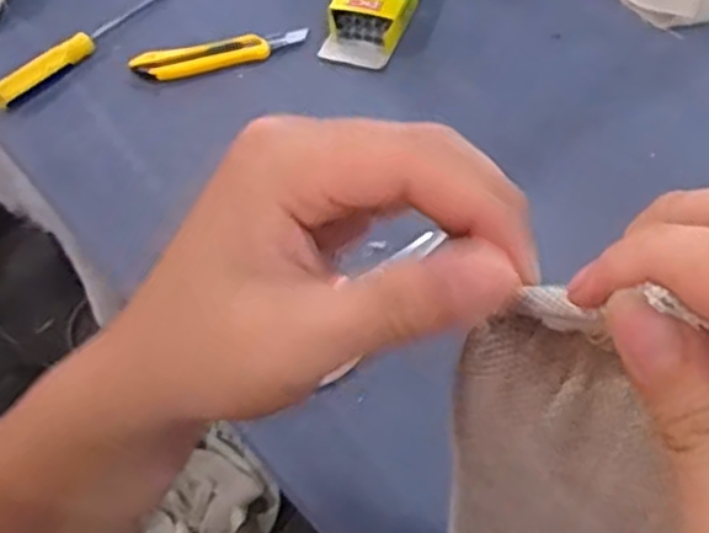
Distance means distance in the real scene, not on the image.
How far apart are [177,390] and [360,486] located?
39.1 centimetres

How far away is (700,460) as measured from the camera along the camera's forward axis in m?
0.18

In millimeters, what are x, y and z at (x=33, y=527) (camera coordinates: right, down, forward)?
(-123, 100, 339)

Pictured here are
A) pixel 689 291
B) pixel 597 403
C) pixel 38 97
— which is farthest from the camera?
pixel 38 97

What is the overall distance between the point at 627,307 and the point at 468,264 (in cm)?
5.5

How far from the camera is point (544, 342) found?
24.9 centimetres

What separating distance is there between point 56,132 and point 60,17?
15.0 cm

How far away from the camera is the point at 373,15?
92.4 centimetres

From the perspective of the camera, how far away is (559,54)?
3.020ft

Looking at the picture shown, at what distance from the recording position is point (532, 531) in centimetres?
29.3

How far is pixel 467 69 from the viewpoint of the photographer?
0.92 meters

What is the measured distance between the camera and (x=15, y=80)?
0.90 metres

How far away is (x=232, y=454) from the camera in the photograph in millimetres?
1125

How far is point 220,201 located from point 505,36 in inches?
29.26

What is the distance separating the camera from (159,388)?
0.28 m

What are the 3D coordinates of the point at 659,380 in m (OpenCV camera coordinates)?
(0.066, 0.025, 0.184)

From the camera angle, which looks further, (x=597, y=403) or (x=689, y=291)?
(x=597, y=403)

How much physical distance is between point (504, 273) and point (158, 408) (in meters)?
0.12

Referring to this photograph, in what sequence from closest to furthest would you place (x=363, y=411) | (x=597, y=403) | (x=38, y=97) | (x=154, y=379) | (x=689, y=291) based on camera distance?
(x=689, y=291)
(x=597, y=403)
(x=154, y=379)
(x=363, y=411)
(x=38, y=97)

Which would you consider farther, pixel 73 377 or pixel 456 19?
pixel 456 19

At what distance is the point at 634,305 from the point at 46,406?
226 millimetres

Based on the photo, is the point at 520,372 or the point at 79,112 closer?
the point at 520,372

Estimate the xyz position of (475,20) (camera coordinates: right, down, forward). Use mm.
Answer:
(136, -276, 949)
